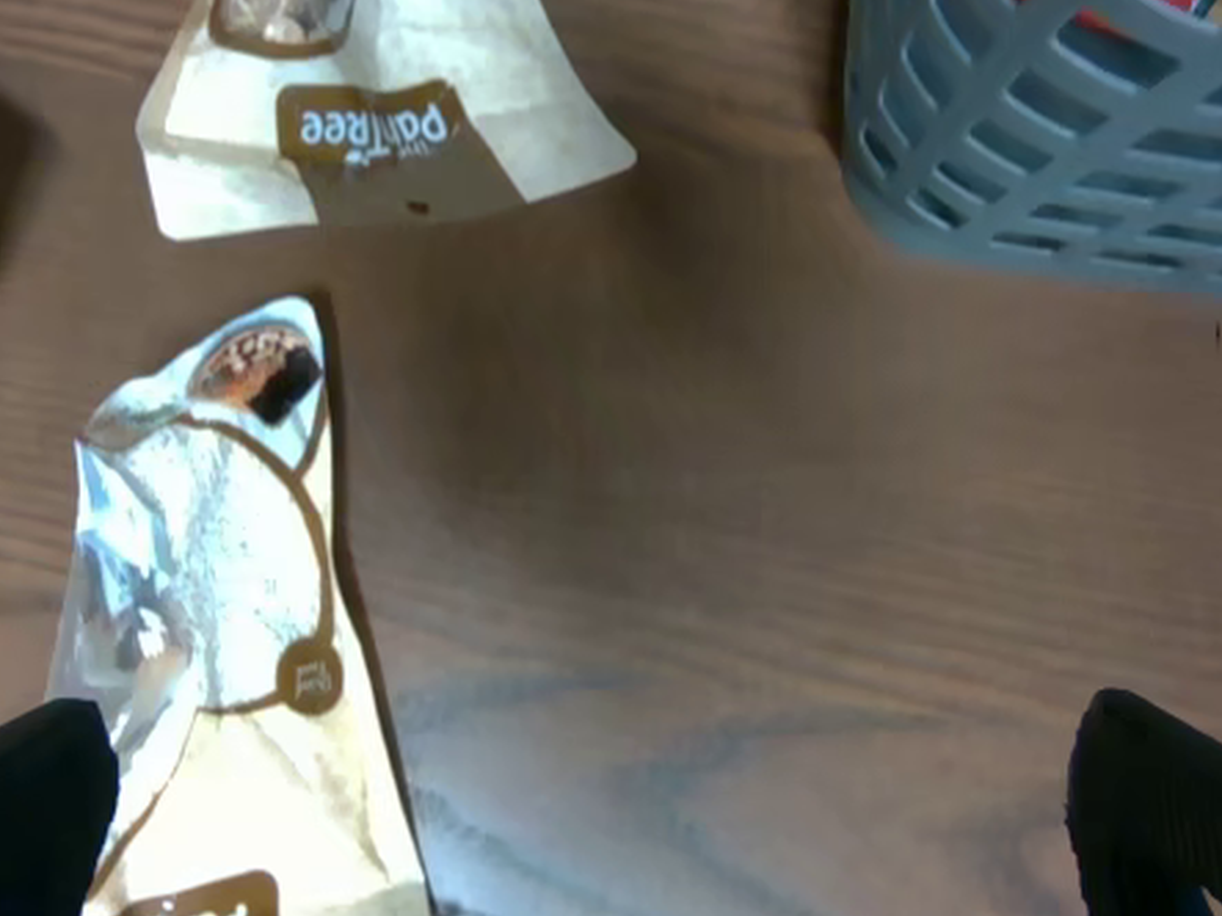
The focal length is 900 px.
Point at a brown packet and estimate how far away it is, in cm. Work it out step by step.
Pixel: (208, 641)
Opposite edges: (56, 657), (346, 616)
Size in the image = √((346 − 56)² + (657 − 616)²) = 293 px
Physical size ≈ 8.3 cm
Distance from the camera = focal length × physical size ÷ size in the image = 900 × 8.3 ÷ 293 = 25.5 cm
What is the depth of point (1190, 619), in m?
0.30
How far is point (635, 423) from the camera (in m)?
0.31
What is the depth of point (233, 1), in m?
0.29
